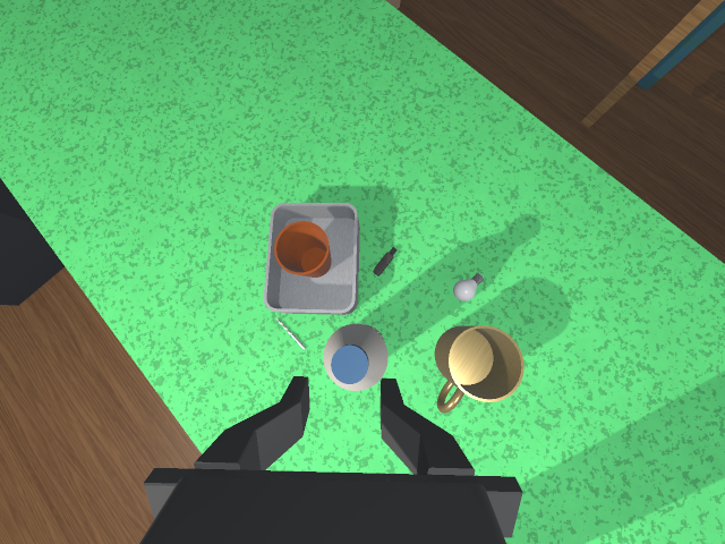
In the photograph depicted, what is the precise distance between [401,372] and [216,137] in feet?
1.652

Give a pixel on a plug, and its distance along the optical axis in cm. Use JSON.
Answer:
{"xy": [384, 262], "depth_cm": 44.2}

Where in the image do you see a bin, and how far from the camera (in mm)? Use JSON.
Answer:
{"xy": [338, 273], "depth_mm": 451}

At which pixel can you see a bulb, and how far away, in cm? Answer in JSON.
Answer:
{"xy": [467, 288], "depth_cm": 40.8}

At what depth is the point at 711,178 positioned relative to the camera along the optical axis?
1181 mm

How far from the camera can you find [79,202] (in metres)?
0.503

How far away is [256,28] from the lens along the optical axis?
1.807 feet

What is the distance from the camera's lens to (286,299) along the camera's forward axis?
0.448 meters

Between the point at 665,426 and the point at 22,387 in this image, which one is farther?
the point at 22,387

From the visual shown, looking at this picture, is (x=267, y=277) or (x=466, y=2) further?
(x=466, y=2)

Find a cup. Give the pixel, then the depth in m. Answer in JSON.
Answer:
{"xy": [304, 249], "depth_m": 0.449}

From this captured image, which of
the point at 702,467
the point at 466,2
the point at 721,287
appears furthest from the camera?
the point at 466,2

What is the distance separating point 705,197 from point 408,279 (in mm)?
1528

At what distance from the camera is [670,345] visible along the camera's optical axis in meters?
0.409

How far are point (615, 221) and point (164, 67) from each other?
0.828m

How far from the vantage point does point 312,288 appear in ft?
1.473

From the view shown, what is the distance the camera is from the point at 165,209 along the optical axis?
0.491 metres

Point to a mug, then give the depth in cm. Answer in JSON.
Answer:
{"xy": [477, 364], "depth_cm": 41.4}

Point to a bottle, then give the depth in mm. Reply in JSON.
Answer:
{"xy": [355, 357], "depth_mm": 232}

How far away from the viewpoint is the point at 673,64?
3.749 feet

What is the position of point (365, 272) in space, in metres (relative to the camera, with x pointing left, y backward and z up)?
(-0.004, -0.452, -0.001)

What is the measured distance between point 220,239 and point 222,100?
264mm

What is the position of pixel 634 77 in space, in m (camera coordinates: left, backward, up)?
(-0.949, -1.009, 0.677)
